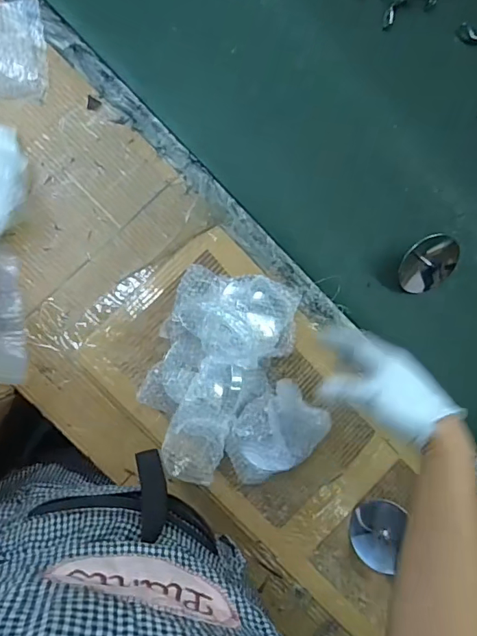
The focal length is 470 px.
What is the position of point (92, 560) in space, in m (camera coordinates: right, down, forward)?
(-0.099, 0.165, 0.317)

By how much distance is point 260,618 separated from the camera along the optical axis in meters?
0.305

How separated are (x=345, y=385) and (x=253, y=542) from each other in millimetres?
269

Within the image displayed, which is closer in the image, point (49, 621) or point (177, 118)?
point (49, 621)

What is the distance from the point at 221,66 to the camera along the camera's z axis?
2.165ft

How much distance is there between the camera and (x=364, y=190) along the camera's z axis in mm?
655

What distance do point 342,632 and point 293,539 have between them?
13.4 centimetres

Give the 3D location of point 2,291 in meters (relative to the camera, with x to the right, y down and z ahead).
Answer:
(-0.280, -0.031, 0.555)

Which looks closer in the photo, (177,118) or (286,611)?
(286,611)

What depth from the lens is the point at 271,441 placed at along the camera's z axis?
54.6cm

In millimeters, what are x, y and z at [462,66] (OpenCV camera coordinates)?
(306, -343, 634)

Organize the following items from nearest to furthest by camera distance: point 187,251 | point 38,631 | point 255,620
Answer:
point 38,631
point 255,620
point 187,251

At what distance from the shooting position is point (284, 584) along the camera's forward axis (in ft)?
1.940

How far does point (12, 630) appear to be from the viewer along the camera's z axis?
208mm

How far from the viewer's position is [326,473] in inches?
23.47

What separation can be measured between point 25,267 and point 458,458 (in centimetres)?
50.8

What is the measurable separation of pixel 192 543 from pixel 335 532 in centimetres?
25.6

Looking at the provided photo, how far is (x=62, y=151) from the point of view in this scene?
573mm

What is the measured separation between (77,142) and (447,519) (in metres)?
0.565

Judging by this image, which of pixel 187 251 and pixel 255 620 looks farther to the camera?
pixel 187 251

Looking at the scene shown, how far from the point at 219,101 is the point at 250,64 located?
66 mm

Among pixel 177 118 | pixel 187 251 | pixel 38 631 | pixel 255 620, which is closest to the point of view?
pixel 38 631

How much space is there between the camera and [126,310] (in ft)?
1.902
